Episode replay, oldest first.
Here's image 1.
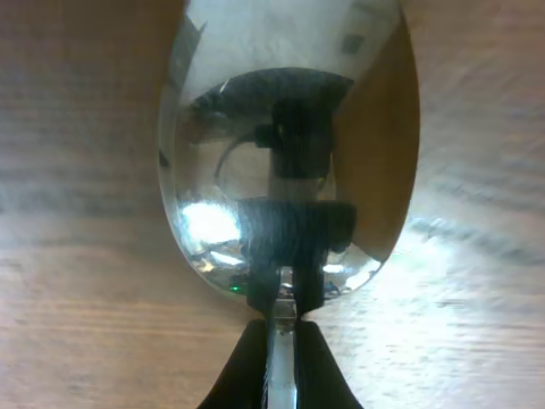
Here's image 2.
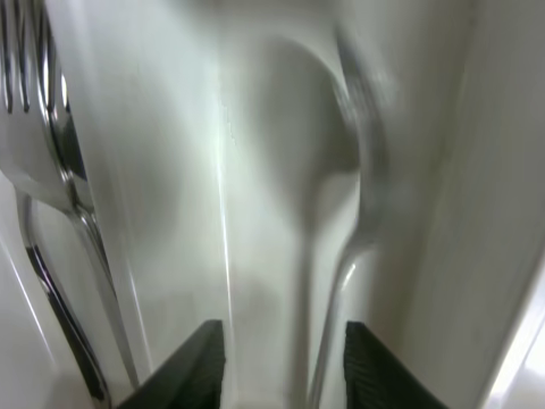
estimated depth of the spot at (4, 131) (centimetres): 12.6
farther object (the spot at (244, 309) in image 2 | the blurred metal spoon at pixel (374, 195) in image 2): spot at (244, 309) in image 2
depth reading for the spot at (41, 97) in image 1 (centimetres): 7.5
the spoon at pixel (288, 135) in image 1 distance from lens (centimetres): 7.0
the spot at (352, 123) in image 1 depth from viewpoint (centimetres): 6.9
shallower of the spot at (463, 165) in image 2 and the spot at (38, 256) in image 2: spot at (463, 165) in image 2
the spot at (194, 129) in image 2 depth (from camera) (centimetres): 12.4
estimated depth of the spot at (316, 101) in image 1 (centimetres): 6.8
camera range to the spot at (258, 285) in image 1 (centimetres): 8.4
